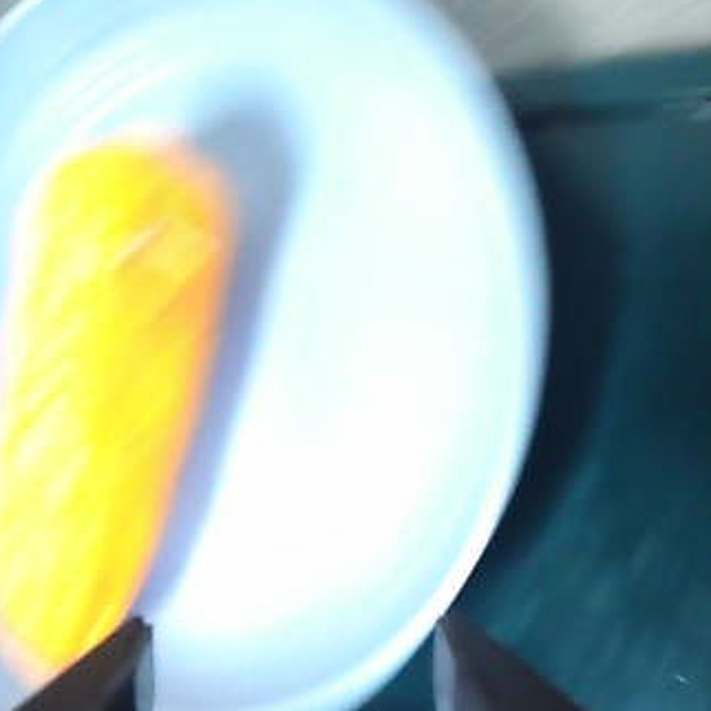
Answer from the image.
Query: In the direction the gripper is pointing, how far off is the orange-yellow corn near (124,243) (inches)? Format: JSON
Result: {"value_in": 4.4}
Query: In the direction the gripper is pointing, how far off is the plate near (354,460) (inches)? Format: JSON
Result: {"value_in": 4.4}
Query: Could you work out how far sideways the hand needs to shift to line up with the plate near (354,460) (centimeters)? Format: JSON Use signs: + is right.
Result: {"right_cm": 1.4}
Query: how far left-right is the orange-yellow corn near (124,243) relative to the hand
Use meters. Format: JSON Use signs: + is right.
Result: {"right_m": -0.037}
